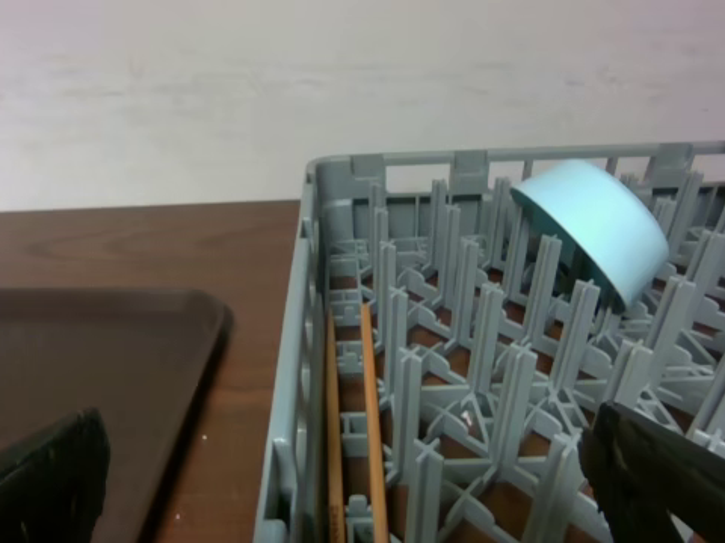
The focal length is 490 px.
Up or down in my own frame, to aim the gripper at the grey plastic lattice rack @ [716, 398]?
Down.

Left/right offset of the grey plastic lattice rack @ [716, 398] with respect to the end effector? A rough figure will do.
Right 189 millimeters.

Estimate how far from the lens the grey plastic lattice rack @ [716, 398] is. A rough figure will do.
243 millimeters.

